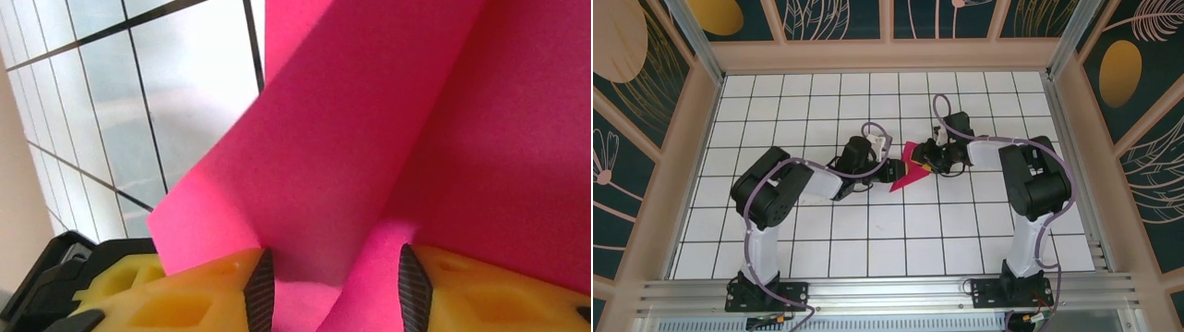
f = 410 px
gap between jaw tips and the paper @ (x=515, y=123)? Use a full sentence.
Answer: The straight-line distance between the gripper tips and the paper @ (x=515, y=123) is 0.051 meters.
